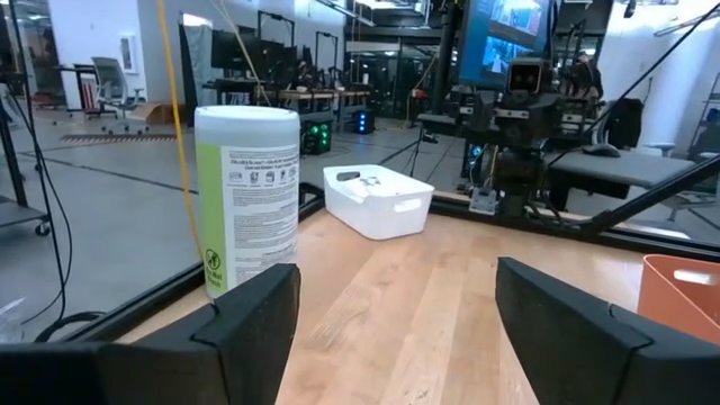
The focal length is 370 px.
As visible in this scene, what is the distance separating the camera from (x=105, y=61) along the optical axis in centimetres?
521.8

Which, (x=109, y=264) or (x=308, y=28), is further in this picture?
(x=308, y=28)

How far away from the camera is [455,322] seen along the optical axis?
1.358ft

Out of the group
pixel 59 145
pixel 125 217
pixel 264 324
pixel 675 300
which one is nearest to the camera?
pixel 264 324

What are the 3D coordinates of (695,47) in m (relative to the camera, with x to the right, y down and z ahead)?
(3.580, -1.703, 3.889)

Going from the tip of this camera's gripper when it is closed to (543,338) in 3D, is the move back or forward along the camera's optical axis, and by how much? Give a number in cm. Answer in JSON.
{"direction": "back", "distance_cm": 2.8}

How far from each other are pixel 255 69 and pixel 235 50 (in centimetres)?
29.9

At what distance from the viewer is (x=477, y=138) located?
2.043ft

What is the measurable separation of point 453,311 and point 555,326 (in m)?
0.375

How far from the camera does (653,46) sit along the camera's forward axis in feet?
14.511

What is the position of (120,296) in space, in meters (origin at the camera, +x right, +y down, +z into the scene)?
(-1.190, 0.444, 1.777)

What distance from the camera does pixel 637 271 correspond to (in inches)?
22.40

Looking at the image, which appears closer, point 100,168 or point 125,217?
point 125,217

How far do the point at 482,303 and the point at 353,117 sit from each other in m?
5.412

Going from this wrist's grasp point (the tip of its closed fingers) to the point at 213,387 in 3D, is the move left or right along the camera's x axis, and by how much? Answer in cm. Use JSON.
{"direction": "left", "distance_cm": 3.4}

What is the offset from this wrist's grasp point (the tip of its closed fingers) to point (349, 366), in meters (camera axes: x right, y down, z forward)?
(-0.023, 0.129, 0.227)

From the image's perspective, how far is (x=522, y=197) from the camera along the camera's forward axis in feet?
2.346

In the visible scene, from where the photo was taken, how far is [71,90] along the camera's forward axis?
535.4 cm

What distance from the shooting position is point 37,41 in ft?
16.686

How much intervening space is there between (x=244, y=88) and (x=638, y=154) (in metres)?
4.128

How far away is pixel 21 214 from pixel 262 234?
9.045 ft

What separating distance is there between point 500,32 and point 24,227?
304.7 cm

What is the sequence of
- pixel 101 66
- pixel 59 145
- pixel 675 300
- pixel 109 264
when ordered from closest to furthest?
pixel 675 300
pixel 109 264
pixel 59 145
pixel 101 66

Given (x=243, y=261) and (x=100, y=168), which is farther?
(x=100, y=168)

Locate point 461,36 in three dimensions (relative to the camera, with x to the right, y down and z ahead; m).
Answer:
(0.325, -0.557, 1.192)

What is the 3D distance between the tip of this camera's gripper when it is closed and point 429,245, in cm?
50.7

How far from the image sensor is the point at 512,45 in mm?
1266
